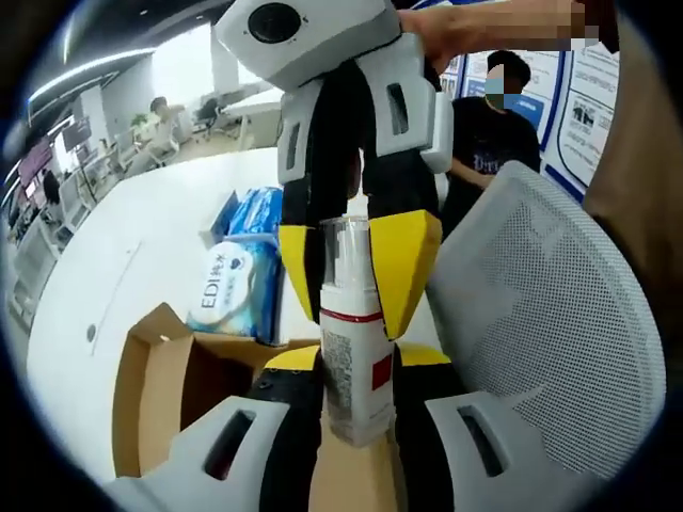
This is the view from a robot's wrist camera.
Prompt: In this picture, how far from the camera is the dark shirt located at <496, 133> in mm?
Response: Around 691 millimetres.

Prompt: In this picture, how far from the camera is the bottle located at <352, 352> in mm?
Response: Around 84 millimetres.

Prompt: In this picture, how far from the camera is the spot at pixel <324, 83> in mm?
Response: Around 92 millimetres.

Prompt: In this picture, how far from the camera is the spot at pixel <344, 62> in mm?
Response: Around 82 millimetres.

